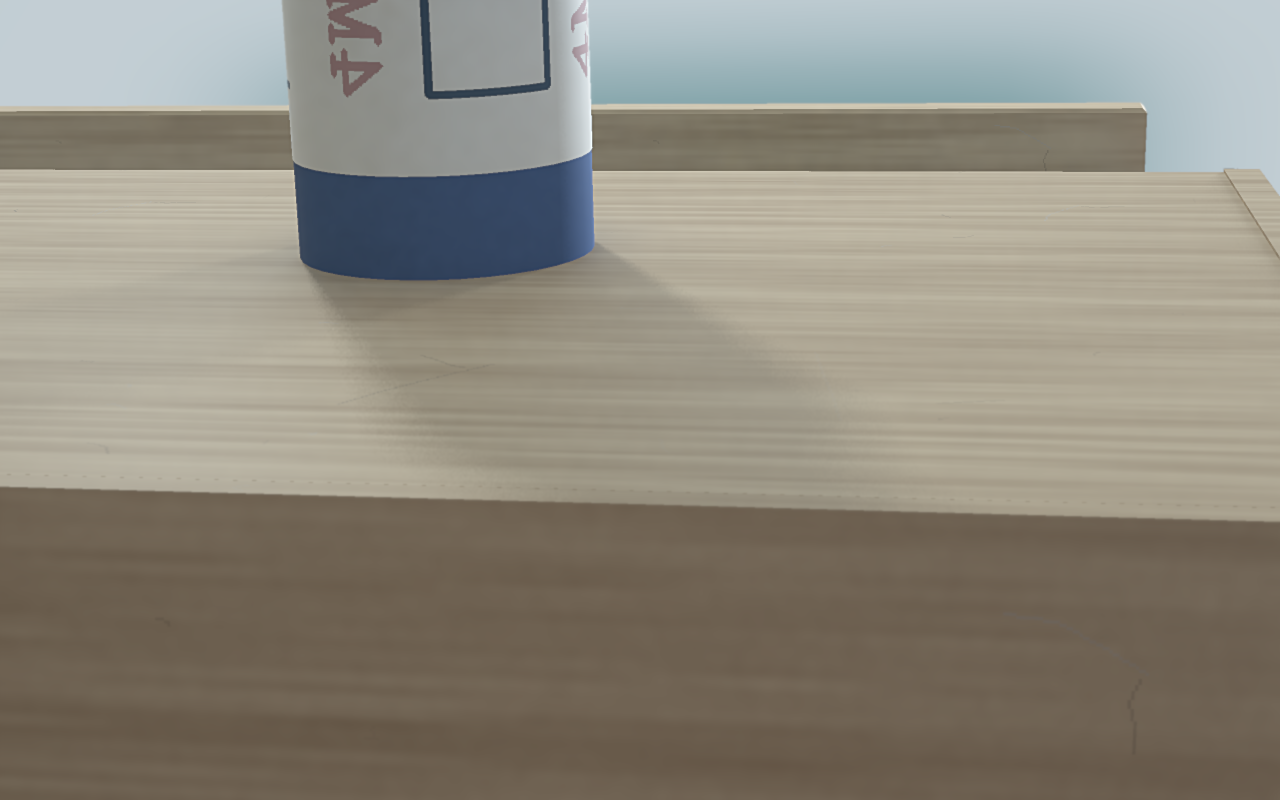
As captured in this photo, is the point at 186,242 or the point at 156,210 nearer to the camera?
the point at 186,242

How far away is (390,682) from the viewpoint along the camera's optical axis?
0.691 ft

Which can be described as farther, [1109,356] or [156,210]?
[156,210]

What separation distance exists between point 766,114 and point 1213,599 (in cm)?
34.0

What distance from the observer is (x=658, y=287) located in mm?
293

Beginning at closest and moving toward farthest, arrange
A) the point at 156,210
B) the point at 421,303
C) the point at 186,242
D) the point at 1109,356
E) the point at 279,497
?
the point at 279,497, the point at 1109,356, the point at 421,303, the point at 186,242, the point at 156,210

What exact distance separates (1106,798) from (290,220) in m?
0.192

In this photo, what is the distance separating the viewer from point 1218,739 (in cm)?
19.8

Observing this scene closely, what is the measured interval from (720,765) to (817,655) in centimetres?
1.5

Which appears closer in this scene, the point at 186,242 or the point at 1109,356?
the point at 1109,356

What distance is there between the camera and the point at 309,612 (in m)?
0.210

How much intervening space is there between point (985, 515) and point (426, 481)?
5.5cm

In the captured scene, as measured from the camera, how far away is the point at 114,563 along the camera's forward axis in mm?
212

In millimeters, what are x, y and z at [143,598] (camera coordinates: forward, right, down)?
(213, -50, 20)

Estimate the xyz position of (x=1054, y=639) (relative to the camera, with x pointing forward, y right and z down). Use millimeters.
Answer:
(198, 39, 23)

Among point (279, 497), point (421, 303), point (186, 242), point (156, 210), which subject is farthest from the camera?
point (156, 210)

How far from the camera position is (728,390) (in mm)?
240

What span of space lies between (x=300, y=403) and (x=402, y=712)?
0.145ft

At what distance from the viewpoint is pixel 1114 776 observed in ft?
0.660

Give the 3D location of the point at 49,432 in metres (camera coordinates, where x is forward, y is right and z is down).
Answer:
(0.230, -0.065, 0.004)

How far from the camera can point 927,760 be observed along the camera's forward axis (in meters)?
0.204

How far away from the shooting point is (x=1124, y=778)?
201mm
